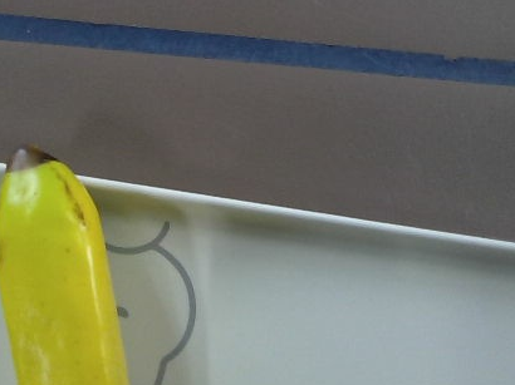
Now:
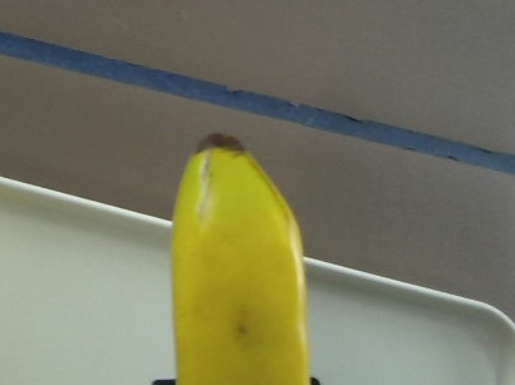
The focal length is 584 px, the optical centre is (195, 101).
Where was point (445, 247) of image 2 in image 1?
out of view
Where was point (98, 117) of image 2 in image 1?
[301, 113]
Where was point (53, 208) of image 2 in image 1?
[270, 224]
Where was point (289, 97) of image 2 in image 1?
out of view
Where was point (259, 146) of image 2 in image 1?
[494, 122]
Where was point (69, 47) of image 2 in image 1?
[256, 37]
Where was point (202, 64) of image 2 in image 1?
[411, 34]
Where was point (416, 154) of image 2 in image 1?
out of view
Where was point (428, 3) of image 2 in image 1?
out of view
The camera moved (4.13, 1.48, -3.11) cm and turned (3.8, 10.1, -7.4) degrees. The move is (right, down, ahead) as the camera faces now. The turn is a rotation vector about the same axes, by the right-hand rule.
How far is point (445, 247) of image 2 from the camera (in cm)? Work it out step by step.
In image 1: out of view, so can't triangulate
Depth by eye ~ 28.2 cm
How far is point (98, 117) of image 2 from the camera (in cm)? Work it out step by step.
In image 1: (301, 113)
Lens distortion: small
With the camera's turn undone = (301, 113) rotated by (-3.8, -10.1, 7.4) degrees = (192, 158)
Parallax in x = 192 - 98 = 94 px
Pixels from centre = 192 - 195 = -3 px
Depth = (focal length * move right - pixels from centre * move ahead) / parallax = (584 * 4.13 - (-3) * (-3.11)) / 94 = (2411.92 - 9.33) / 94 = 2402.59 / 94 = 25.6 cm
